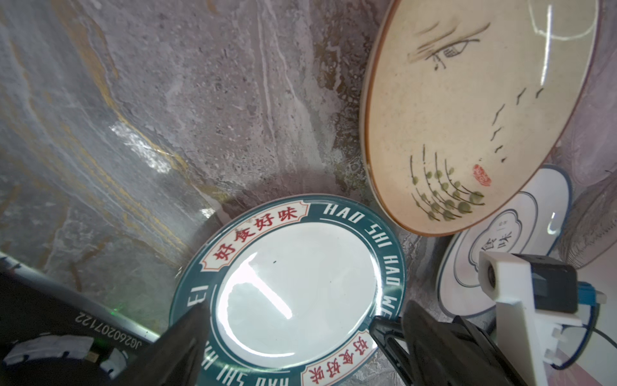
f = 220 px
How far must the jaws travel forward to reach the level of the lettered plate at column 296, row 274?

0.061 metres

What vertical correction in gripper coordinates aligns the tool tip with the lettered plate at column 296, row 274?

0.042 metres down

